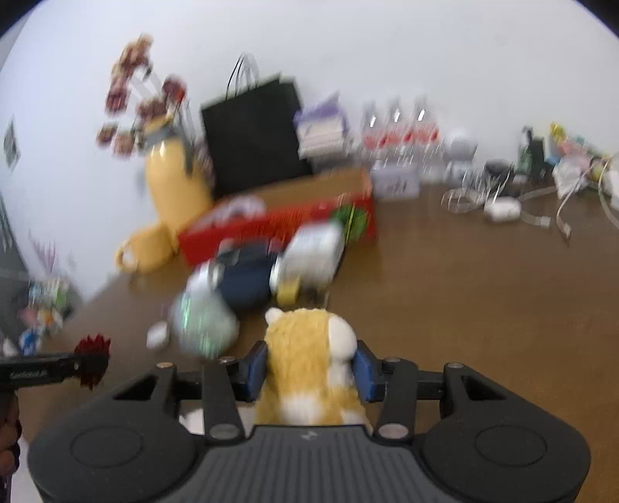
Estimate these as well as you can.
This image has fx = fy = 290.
camera to the spot at (390, 283) longer than camera to the spot at (129, 424)? Return JSON.
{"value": true}
Does the spot at (435, 104) sit beyond the 88 centimeters mark from the camera? Return JSON.
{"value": false}
Tell me how far into the scene the spot at (412, 42) sits, measured from the camera. In cm, please. Return JSON.
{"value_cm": 48.1}
Estimate depth: the spot at (460, 284). In cm, please. Return JSON.
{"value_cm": 26.4}
what is distance of the spot at (296, 277) to the camera
In cm, please. Return JSON.
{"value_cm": 32.7}
What distance separates the spot at (238, 264) from the camera? In cm, please. Return JSON.
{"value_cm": 35.2}
Find the distance between the spot at (412, 42) and the spot at (435, 104). In cm, please. Return JSON.
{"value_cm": 17.0}
